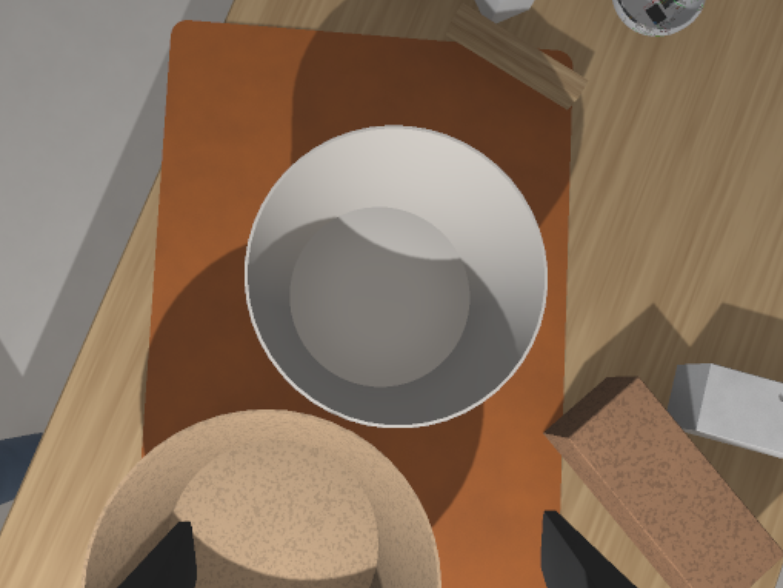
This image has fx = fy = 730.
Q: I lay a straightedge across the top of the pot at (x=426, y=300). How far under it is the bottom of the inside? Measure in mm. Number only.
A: 109
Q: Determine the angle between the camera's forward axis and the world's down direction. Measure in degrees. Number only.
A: 9
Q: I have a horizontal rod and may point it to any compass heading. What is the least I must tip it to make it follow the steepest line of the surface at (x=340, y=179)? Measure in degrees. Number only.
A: 79
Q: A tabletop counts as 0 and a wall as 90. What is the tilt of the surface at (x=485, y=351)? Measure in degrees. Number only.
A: 79
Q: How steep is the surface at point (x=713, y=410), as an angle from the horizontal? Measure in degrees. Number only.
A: 0
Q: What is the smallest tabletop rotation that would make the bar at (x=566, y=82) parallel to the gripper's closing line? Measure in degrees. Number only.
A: 32
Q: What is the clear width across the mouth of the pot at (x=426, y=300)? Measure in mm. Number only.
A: 179
